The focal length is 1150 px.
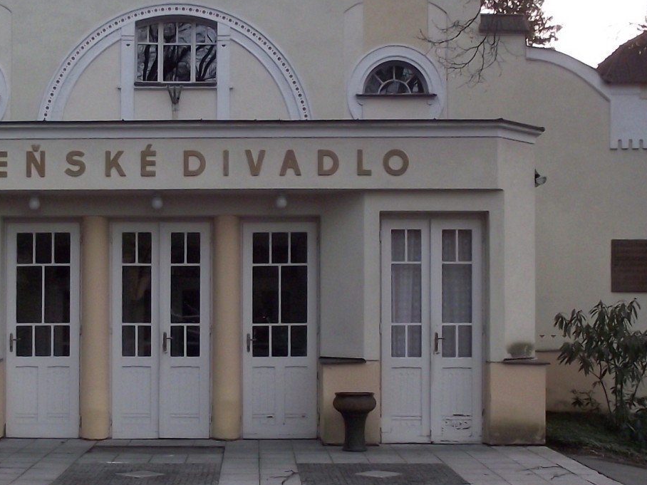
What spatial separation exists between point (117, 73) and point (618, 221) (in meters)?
7.38

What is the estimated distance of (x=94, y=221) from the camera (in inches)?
568

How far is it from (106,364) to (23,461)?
208cm

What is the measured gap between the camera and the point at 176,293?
48.1 feet

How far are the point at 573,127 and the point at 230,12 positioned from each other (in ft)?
16.9

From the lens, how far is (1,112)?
51.6 ft

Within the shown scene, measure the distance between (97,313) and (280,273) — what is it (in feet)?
7.85

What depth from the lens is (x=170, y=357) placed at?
47.8 ft

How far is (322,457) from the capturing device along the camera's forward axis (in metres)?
13.1

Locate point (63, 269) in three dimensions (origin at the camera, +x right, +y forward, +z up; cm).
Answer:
(-337, 1471, -35)

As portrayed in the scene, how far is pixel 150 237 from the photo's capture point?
1469 centimetres

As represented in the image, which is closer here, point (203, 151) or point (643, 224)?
point (203, 151)

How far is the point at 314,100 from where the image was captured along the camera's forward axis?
16053 millimetres

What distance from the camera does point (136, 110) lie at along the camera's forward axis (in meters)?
15.9

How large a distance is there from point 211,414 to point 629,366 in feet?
17.3

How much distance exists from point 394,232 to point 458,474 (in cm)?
345

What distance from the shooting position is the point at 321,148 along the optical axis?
14060 mm

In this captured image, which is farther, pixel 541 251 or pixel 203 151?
pixel 541 251

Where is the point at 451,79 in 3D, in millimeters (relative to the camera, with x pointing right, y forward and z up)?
(1780, 16359, 2287)

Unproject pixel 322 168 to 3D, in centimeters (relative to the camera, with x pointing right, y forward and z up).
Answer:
(-2, 1406, 90)
